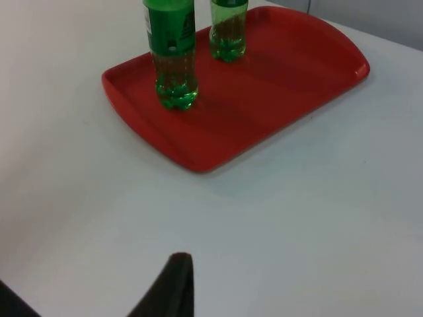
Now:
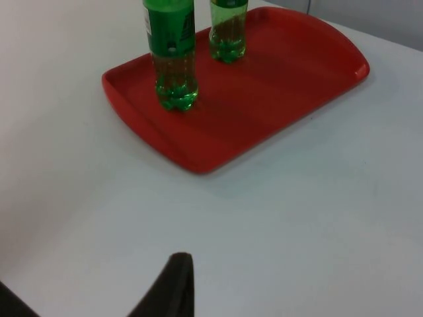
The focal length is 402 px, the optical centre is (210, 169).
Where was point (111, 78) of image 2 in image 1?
[111, 77]
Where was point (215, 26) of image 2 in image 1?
[215, 25]
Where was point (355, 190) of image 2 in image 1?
[355, 189]
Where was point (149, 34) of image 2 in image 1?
[149, 33]
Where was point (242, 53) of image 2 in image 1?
[242, 52]
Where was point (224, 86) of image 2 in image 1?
[224, 85]
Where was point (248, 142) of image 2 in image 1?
[249, 141]
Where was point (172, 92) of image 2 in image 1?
[172, 91]
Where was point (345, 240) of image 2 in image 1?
[345, 239]
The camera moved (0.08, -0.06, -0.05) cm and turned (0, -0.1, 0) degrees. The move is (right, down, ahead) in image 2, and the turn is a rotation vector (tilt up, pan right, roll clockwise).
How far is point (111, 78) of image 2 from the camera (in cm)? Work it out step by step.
Same point in image 1: (111, 77)
Lens distortion: small
Corrected for the turn = (111, 77) rotated by (0, 0.1, 0) degrees = (112, 77)
Disparity in x = 112 - 111 = 1 px, too small to triangulate
Estimated depth ≈ 62.5 cm
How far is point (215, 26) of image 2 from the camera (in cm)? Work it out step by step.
Same point in image 1: (215, 25)
Lens distortion: small
Corrected for the turn = (215, 25) rotated by (0, 0.1, 0) degrees = (216, 25)
Disparity in x = 216 - 215 = 1 px, too small to triangulate
Estimated depth ≈ 62.5 cm
